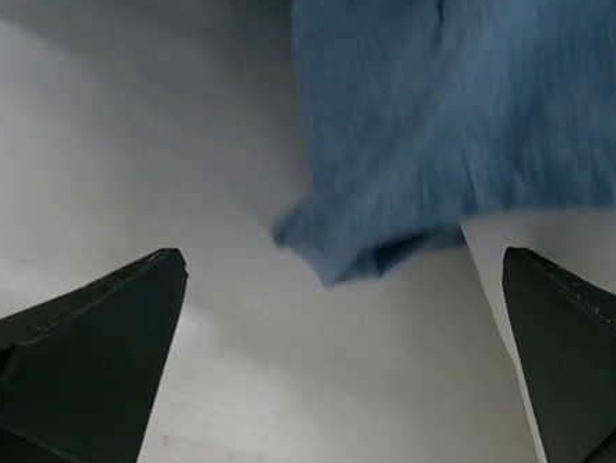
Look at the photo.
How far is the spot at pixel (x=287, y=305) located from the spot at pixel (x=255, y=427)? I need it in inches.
~2.2 in

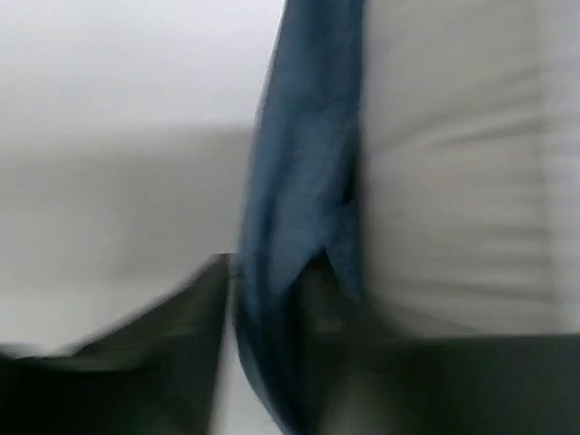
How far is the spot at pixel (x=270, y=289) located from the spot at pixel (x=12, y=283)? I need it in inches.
~12.8 in

